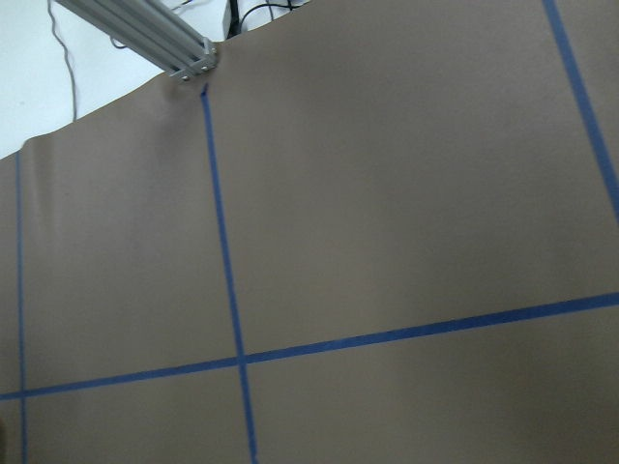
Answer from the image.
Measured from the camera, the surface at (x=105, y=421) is 58.4 centimetres away.
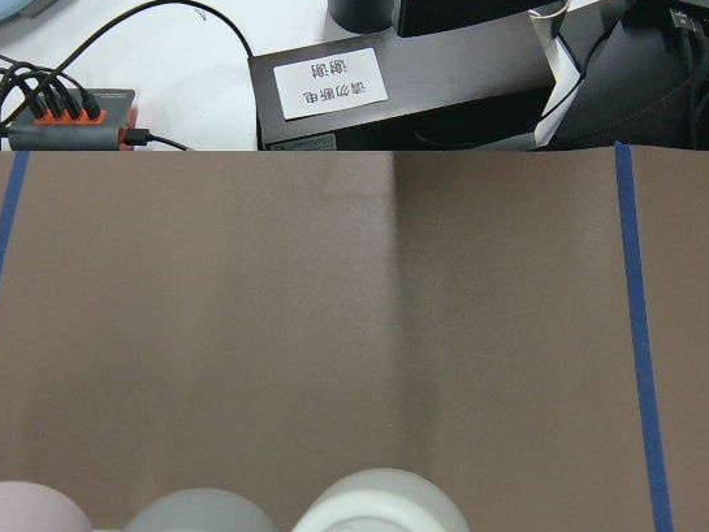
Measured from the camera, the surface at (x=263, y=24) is 57.3 centimetres away.
